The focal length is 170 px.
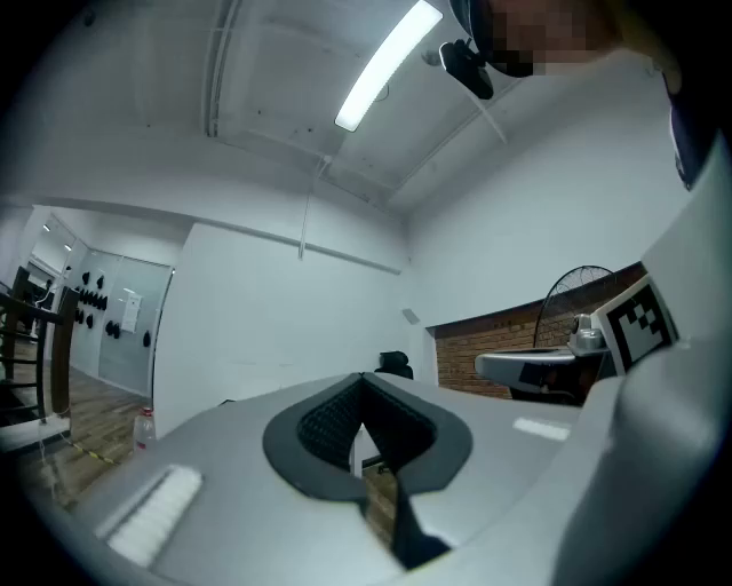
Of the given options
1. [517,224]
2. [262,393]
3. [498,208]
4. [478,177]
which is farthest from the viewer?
[478,177]

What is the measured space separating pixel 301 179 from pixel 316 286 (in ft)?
4.363

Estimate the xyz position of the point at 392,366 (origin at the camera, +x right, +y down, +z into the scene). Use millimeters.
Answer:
(271, 730, 1563)

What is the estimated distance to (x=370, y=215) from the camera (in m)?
2.163

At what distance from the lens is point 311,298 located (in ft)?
4.868

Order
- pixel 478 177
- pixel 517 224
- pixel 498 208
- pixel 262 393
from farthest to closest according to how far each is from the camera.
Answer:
pixel 478 177 → pixel 498 208 → pixel 517 224 → pixel 262 393

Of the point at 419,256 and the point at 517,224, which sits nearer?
the point at 517,224

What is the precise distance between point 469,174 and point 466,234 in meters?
0.845

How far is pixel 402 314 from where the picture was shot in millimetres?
1997

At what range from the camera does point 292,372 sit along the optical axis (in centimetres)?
120.6

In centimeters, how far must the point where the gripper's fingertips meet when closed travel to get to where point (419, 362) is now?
192.3

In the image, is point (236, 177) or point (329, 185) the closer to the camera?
point (236, 177)

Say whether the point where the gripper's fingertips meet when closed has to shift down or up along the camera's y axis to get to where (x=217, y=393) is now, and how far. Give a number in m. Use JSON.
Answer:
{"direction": "down", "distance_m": 0.655}

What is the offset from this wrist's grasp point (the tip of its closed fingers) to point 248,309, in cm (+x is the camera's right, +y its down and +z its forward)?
(-89.4, 9.1, 106.4)

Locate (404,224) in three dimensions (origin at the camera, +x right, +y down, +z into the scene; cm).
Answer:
(60.7, -101.0, 250.7)

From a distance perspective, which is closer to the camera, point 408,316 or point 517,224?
point 517,224

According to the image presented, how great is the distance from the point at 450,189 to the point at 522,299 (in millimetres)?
1623

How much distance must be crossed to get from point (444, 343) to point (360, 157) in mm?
2463

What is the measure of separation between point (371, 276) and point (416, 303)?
2.166 ft

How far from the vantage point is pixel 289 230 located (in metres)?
1.505

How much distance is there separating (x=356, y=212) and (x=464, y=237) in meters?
1.315

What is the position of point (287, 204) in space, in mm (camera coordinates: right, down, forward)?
(-785, -886, 1573)

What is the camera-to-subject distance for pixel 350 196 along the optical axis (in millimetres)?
2089

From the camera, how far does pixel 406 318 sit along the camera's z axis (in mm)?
2016

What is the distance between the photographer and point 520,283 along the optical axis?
1.165m

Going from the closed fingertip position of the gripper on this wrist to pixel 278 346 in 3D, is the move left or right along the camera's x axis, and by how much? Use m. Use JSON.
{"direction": "left", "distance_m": 0.670}

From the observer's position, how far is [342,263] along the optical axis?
1.773m
